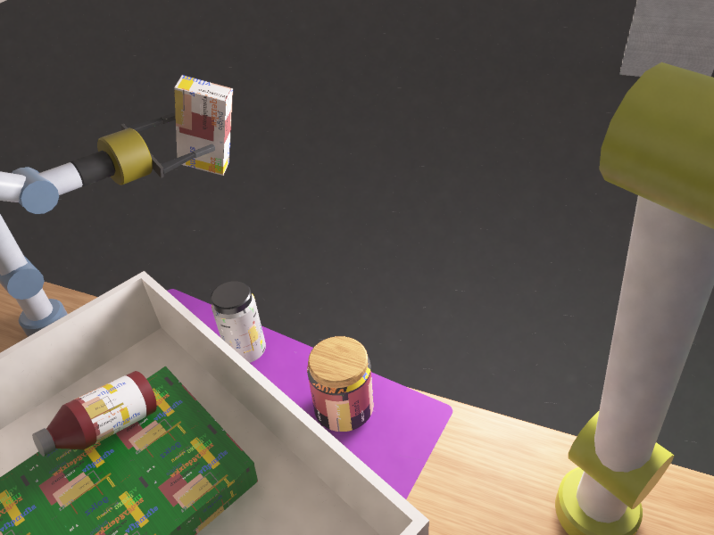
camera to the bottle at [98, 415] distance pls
Approx. 72.5 cm
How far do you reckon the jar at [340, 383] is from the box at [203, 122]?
Approx. 56.8 cm
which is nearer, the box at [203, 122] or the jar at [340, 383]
The jar
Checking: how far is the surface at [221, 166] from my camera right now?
Approx. 115.1 cm
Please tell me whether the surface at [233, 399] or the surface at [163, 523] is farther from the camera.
The surface at [233, 399]
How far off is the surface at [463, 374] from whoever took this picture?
Approx. 186.4 cm
